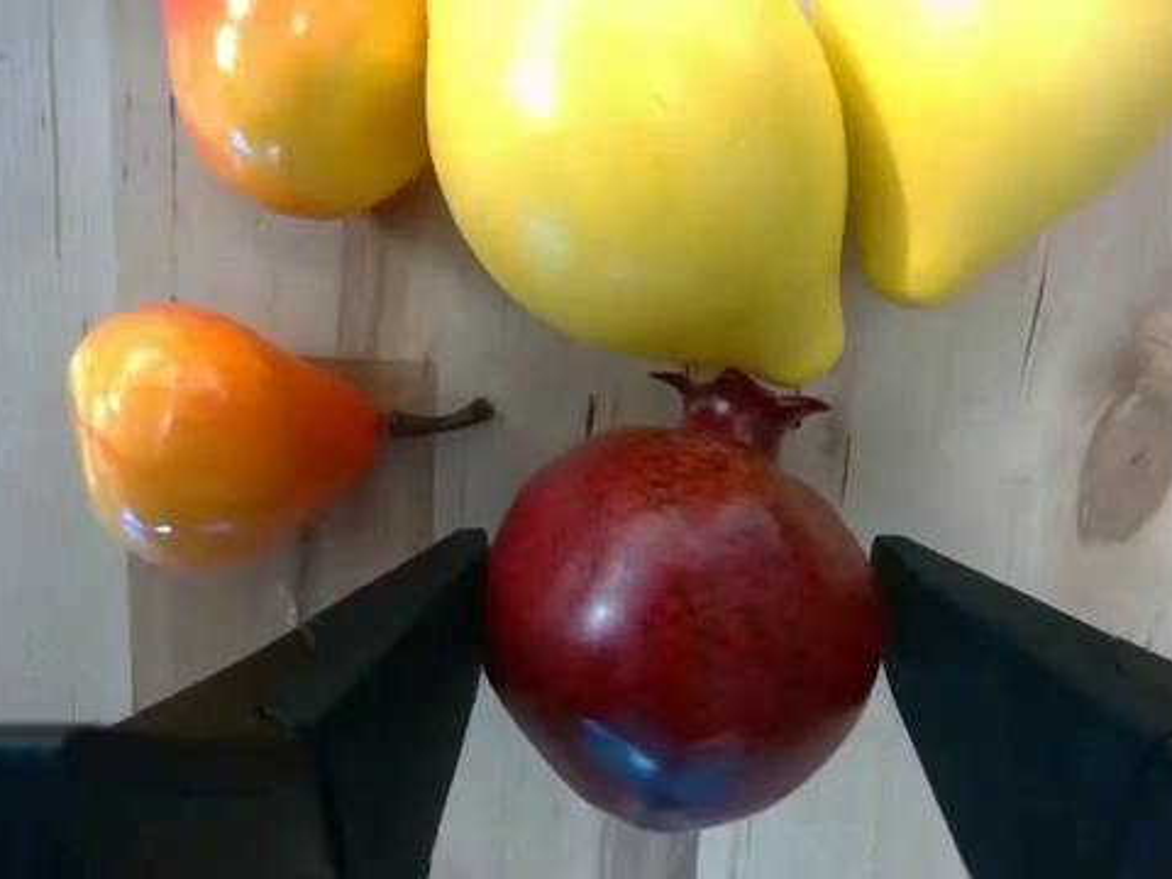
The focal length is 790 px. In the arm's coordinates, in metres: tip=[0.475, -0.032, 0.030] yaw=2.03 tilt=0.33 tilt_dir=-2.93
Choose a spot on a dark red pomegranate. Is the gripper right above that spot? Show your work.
Dark red pomegranate: at (687, 621)
Spot straight below the gripper: (685, 584)
Offset right in the image ≈ -0.005 m
Offset up in the image ≈ 0.003 m
Image right, in the arm's axes = (cos(yaw), sin(yaw)) = (cos(2.03), sin(2.03)) = (-0.443, 0.896)
Image up, in the arm's axes = (-sin(yaw), cos(yaw)) = (-0.896, -0.443)
Move = offset right · image right + offset up · image up = -0.005 · (-0.443, 0.896) + 0.003 · (-0.896, -0.443) = (0.000, -0.006) m
Target = tip + move = (0.475, -0.032) + (0.000, -0.006) = (0.475, -0.038) m
Length of the move = √(0.000² + (-0.006)²) = 0.006 m
Lined up (within 0.02 m)? 0.006 < 0.02, so yes
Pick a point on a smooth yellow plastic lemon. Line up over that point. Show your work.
Smooth yellow plastic lemon: at (638, 137)
Spot straight below the gripper: (685, 584)
Offset right in the image ≈ -0.011 m
Offset up in the image ≈ 0.049 m
Image right, in the arm's axes = (cos(yaw), sin(yaw)) = (cos(2.03), sin(2.03)) = (-0.443, 0.896)
Image up, in the arm's axes = (-sin(yaw), cos(yaw)) = (-0.896, -0.443)
Move = offset right · image right + offset up · image up = -0.011 · (-0.443, 0.896) + 0.049 · (-0.896, -0.443) = (-0.039, -0.032) m
Target = tip + move = (0.475, -0.032) + (-0.039, -0.032) = (0.436, -0.064) m
Length of the move = √((-0.039)² + (-0.032)²) = 0.050 m
Lined up to begin with (within 0.02 m)? 0.050 ≥ 0.02, so no
